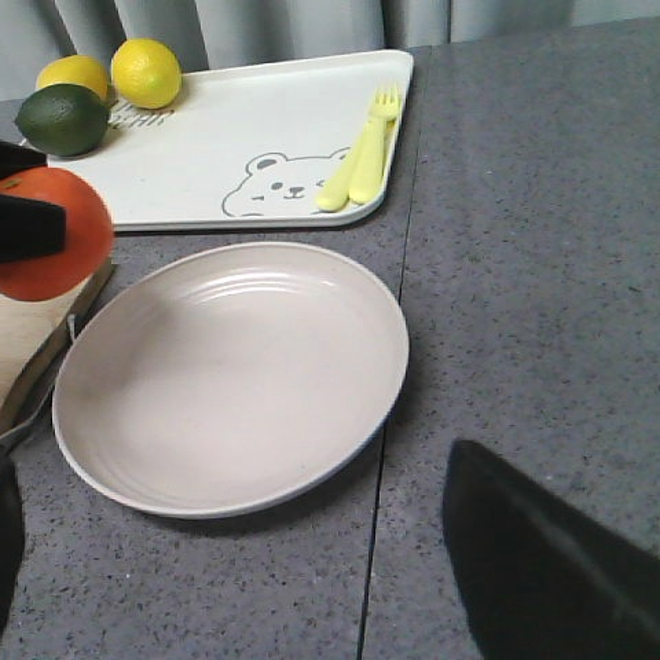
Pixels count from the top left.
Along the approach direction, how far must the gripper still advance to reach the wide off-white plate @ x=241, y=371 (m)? ~0.254 meters
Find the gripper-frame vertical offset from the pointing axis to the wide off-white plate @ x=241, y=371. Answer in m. 0.096 meters down
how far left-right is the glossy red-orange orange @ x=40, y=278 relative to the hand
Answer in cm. 8.9 centimeters to the left
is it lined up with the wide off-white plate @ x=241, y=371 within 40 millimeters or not no
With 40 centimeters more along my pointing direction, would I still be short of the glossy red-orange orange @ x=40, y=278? no
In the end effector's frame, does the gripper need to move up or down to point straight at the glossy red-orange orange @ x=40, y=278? down
